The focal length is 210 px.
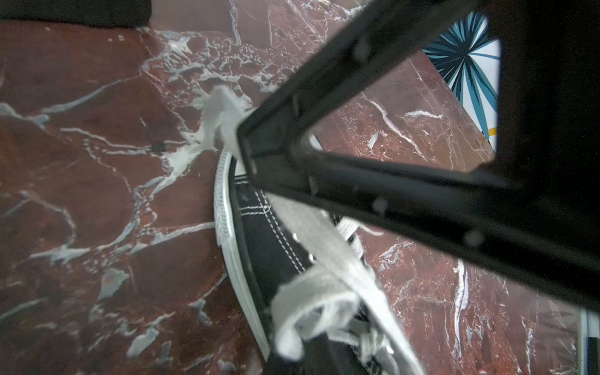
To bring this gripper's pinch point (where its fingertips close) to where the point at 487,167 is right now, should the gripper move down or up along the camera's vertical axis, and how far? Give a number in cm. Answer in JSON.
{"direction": "up", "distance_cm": 5.5}

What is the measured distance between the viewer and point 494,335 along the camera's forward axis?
0.728 ft

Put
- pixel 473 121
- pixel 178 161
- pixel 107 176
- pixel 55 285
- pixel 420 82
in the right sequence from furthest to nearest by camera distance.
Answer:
pixel 473 121 → pixel 420 82 → pixel 178 161 → pixel 107 176 → pixel 55 285

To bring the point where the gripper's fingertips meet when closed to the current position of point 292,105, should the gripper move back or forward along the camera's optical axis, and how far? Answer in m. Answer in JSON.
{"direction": "back", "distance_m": 0.053}

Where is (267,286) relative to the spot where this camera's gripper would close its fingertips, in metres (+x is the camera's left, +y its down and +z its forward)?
(0.017, 0.000, 0.019)

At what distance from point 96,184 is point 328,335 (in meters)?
0.15

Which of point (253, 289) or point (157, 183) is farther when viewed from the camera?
point (157, 183)

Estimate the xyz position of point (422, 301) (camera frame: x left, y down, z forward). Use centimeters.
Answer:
(-11.5, 10.0, 19.6)

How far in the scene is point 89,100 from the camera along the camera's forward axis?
133 millimetres

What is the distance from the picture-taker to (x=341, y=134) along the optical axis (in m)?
0.23

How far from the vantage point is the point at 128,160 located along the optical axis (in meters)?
0.13

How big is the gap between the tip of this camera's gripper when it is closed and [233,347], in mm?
56

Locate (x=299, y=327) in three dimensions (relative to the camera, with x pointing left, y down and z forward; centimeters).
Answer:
(0.0, 4.8, 7.6)

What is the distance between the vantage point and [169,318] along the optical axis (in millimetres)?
111

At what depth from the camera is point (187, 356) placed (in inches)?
4.28

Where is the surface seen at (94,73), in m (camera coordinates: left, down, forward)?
(0.138, -0.072, 0.141)

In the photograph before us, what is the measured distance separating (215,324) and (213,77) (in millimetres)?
179

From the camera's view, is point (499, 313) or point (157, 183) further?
point (499, 313)

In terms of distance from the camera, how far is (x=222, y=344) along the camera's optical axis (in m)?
0.12

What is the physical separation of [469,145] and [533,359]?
0.31m

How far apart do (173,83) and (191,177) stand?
78 millimetres

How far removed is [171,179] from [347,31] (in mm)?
140

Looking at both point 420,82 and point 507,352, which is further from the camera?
point 420,82

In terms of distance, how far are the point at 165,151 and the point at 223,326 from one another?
4.36 inches

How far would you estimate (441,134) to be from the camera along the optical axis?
1.171ft

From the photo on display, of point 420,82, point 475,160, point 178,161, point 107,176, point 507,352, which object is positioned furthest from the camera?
point 420,82

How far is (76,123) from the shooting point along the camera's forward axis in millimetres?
126
